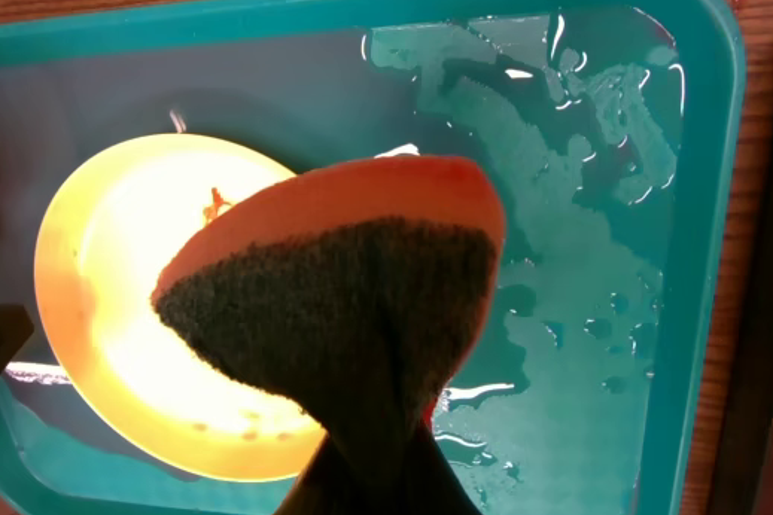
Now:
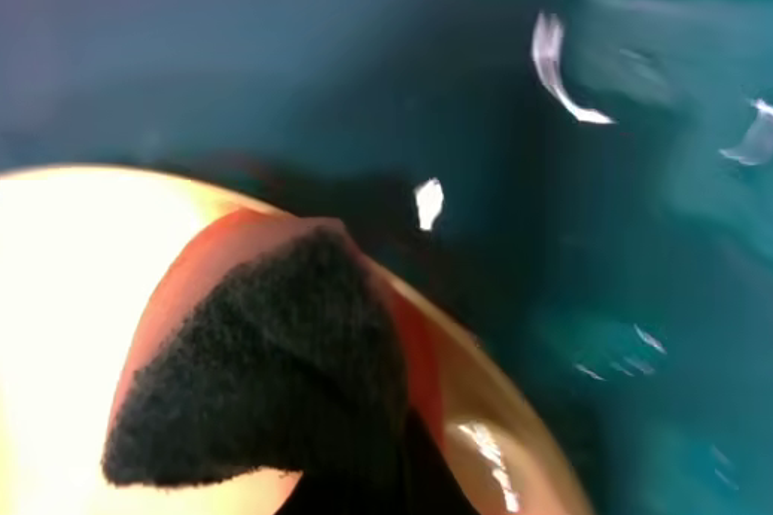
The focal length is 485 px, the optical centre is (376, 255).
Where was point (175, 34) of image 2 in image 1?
[207, 72]
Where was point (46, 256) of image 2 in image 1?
[154, 188]
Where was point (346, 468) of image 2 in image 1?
on the gripper
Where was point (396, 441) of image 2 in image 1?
on the gripper
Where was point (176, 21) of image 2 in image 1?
[207, 66]
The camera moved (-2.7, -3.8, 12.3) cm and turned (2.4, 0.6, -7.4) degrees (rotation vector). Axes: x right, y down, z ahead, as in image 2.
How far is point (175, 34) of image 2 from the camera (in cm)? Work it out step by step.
In image 1: (207, 72)
Lens distortion: small
Corrected for the turn = (207, 72) rotated by (-2.4, -0.6, 7.4) degrees = (227, 74)
Parallax in x = 227 - 175 = 52 px
Pixels from centre = 227 - 376 = -149 px
Depth = (focal length × move right - pixels from centre × move ahead) / parallax = (485 × (-2.7) - (-149) × 12.3) / 52 = (-1309.5 - (-1832.7)) / 52 = 523.2 / 52 = 10.1 cm
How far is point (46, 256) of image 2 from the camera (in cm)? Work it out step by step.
In image 1: (154, 188)
Lens distortion: small
Corrected for the turn = (154, 188) rotated by (-2.4, -0.6, 7.4) degrees = (158, 180)
Parallax in x = 158 - 46 = 112 px
Pixels from centre = 158 - 376 = -218 px
Depth = (focal length × move right - pixels from centre × move ahead) / parallax = (485 × (-2.7) - (-218) × 12.3) / 112 = (-1309.5 - (-2681.4)) / 112 = 1371.9 / 112 = 12.2 cm
